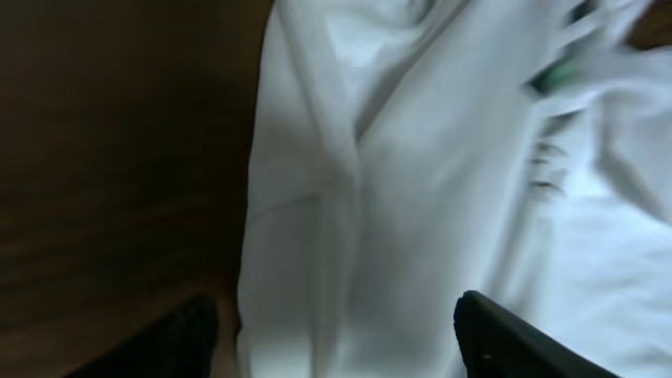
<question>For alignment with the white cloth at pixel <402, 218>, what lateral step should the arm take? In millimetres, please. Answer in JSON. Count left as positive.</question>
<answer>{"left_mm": -31}</answer>
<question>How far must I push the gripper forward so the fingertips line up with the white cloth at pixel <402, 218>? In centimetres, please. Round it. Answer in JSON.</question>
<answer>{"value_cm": 7}</answer>
